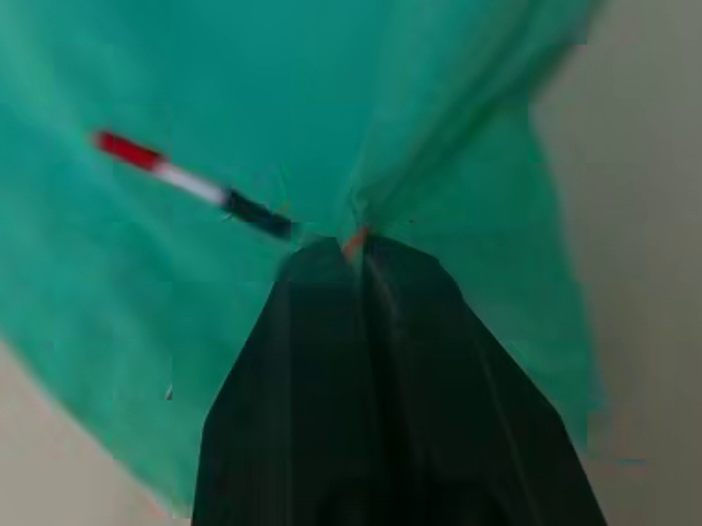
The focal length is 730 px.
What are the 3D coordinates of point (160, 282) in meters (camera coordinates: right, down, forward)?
(-0.034, 0.004, 0.130)

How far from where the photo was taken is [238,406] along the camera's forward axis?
6.8 cm

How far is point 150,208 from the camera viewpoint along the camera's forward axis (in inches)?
5.12

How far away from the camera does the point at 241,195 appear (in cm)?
12.1

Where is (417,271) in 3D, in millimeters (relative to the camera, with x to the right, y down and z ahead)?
(7, 1, 81)

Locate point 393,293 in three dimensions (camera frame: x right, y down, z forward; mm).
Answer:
(4, 3, 76)

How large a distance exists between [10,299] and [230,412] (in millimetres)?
99

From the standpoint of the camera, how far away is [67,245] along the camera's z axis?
0.140m

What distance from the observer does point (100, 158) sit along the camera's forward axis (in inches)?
5.25

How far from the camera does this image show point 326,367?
0.226ft

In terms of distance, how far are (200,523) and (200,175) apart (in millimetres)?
74

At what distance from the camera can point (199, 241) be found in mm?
126

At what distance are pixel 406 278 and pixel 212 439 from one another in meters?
0.026

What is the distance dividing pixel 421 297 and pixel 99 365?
3.30 inches

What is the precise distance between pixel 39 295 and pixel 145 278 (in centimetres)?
2.8

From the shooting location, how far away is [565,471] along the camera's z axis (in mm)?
64

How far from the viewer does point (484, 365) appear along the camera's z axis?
0.231 ft
